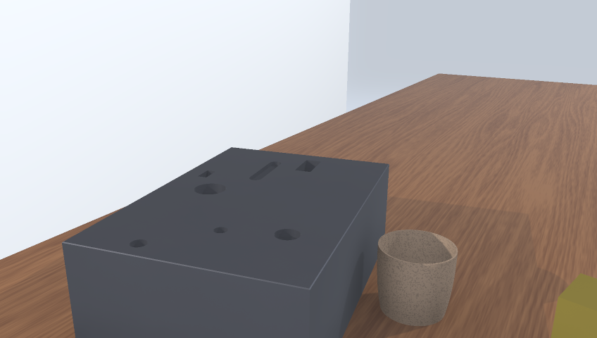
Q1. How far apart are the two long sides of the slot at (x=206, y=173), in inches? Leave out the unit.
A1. 0.3

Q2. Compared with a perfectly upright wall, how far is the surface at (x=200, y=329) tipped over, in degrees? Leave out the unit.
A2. 0

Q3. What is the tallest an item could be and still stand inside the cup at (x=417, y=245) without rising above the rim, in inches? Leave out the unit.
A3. 1.6

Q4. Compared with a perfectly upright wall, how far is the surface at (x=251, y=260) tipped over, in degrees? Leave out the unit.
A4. 90

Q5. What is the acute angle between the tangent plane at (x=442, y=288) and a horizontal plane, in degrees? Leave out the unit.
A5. 87

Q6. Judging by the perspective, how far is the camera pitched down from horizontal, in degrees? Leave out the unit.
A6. 18

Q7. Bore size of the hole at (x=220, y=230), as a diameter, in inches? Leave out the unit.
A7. 0.3

